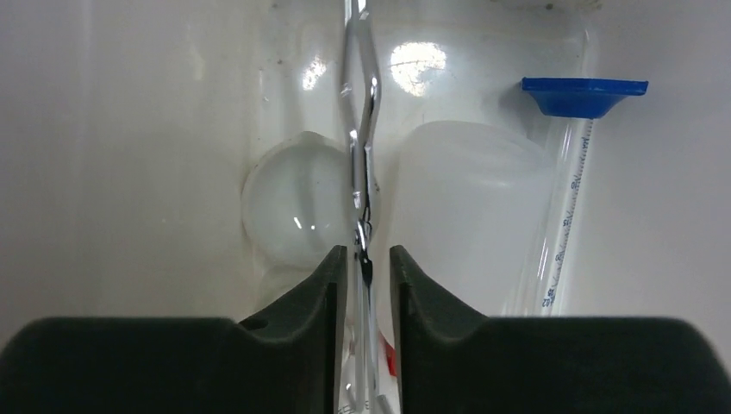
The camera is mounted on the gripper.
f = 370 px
Q1. nearer the camera? the point at (586, 222) or the point at (32, 210)
A1. point at (32, 210)

Q2. nearer the camera? the point at (141, 105) or the point at (571, 151)
A2. point at (141, 105)

Q3. What's the distance from my viewpoint to the point at (42, 136), in centimeters? Number only.
A3. 18

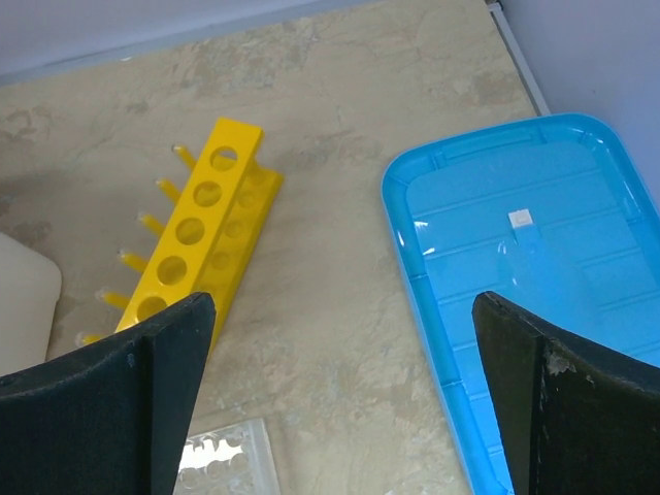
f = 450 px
Q4. What's the distance from my viewpoint to the point at (102, 335), in centimeters? Number only.
A4. 41

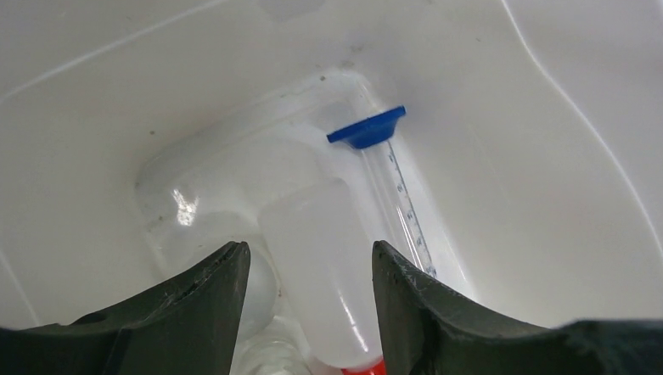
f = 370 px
Q5. What's the distance from my viewpoint to the point at (364, 134), in centimeters? Number only.
A5. 26

